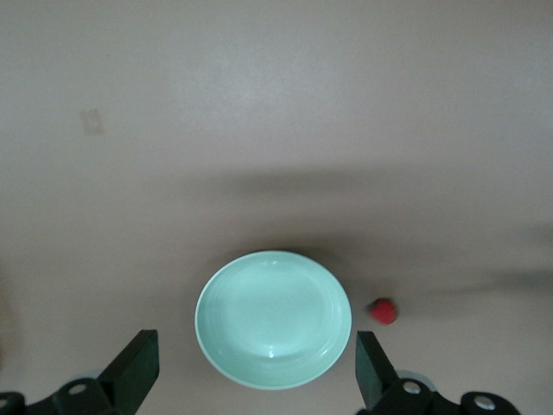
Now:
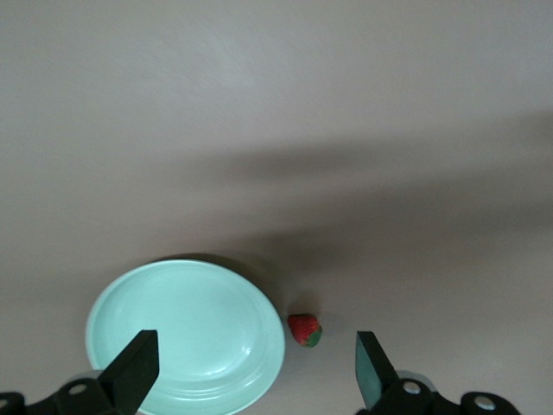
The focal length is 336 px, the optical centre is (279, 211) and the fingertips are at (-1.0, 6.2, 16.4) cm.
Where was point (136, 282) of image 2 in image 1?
[231, 273]
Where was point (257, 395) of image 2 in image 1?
[330, 363]
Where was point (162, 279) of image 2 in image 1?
[252, 269]
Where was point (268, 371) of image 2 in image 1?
[338, 342]
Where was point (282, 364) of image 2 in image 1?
[349, 337]
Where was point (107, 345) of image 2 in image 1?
[208, 331]
